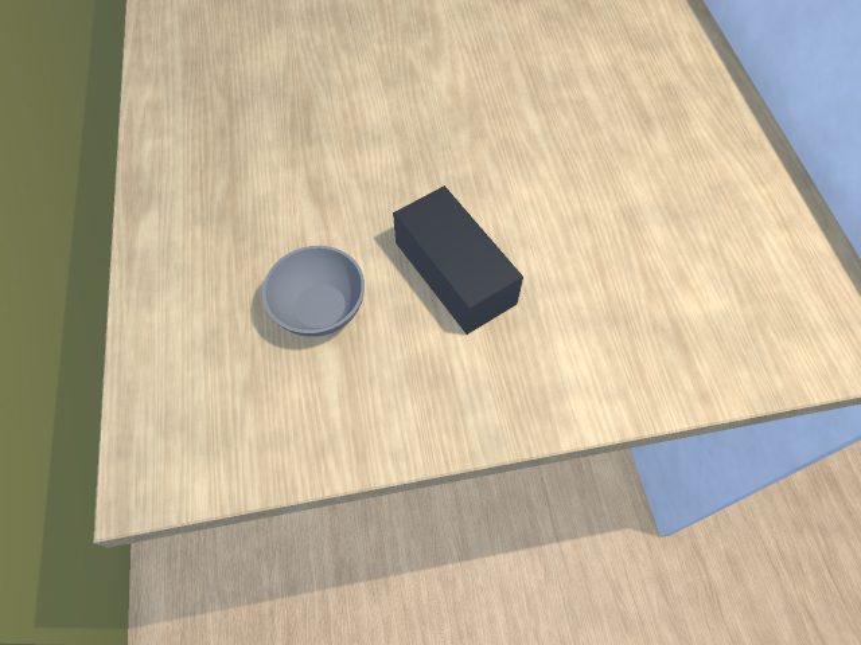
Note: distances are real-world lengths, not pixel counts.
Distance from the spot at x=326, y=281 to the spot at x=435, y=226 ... 0.119 meters
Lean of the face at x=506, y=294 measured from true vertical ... 1°
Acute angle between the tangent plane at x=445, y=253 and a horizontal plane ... 0°
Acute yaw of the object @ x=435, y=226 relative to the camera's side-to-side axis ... 56°
